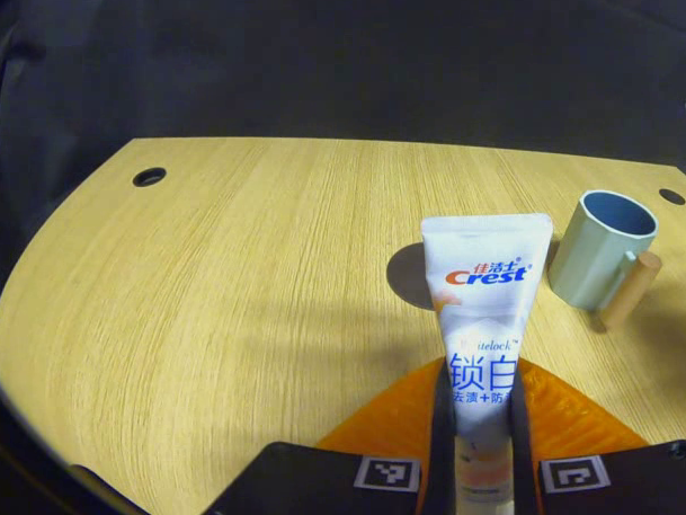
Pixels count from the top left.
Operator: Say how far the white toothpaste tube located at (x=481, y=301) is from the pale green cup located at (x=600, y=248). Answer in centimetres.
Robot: approx. 17.4cm
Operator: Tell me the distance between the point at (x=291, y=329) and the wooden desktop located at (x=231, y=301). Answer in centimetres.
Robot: approx. 6.2cm
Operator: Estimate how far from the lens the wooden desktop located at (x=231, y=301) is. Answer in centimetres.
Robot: approx. 29.6cm
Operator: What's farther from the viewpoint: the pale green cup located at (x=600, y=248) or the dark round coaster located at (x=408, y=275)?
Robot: the dark round coaster
